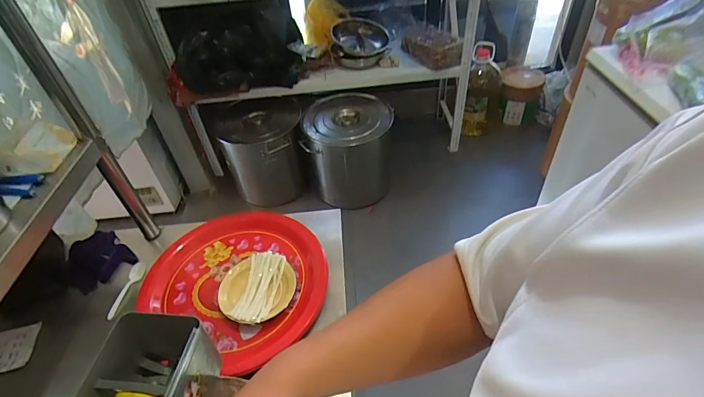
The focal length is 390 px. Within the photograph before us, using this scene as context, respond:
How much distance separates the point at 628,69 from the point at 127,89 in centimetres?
183.5

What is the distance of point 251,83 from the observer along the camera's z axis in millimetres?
1695

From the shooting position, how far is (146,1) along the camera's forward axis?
57.01 inches

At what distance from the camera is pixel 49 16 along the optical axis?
1.128 metres

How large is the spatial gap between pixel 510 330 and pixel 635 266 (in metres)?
0.101

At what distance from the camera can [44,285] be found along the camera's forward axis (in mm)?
808

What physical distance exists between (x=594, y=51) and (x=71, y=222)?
6.463 ft

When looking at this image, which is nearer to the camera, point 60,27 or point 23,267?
point 23,267

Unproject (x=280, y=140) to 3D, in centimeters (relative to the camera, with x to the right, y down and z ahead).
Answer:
(-32.3, -26.3, 175.8)

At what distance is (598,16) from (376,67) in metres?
1.174

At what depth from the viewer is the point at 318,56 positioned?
185.4cm

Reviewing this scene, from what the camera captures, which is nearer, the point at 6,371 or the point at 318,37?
the point at 6,371

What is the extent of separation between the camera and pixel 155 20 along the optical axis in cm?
150.8

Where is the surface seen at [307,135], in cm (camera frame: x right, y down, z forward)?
(-20.6, -29.1, 179.1)

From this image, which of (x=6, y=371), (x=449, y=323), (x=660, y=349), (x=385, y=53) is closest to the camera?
(x=660, y=349)

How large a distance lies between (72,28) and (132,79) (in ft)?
1.074

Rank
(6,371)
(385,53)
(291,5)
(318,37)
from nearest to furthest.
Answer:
(6,371), (291,5), (318,37), (385,53)

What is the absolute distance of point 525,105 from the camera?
2611mm

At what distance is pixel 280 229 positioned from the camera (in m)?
0.898

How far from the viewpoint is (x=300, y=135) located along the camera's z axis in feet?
5.815

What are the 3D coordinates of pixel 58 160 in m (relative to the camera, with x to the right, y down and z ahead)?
(-0.481, -0.062, 0.639)

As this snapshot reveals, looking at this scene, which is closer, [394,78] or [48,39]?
[48,39]

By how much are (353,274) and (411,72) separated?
111.2 centimetres
